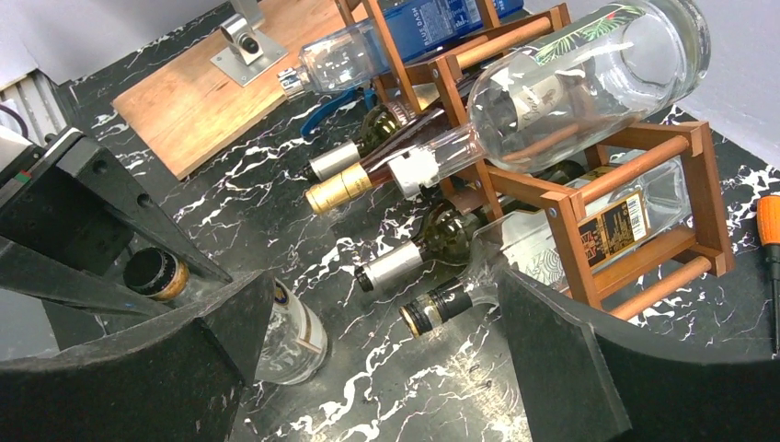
Question: Should the hand be moved left or right to match up with the black cap near (361, 276)?
Answer: Left.

Question: Should the hand be moved left or right to match up with the wine rack near (697, 246)?
Answer: Right.

Question: Should the hand be moved left or right to match up with the wine bottle near (440, 243)?
Answer: Right.

Question: What is the remaining forward travel for the fingers to reach the black cap near (361, 276)? Roughly is fine.
Answer: Roughly 140 mm.

Question: Along the viewing direction, how far away is the wine rack near (697, 246)? Roughly is fine.
Answer: Roughly 322 mm.

Question: Distance from the jaw tips to the wine bottle near (440, 243) along the approach axis? Roughly is fine.
Answer: Roughly 169 mm.

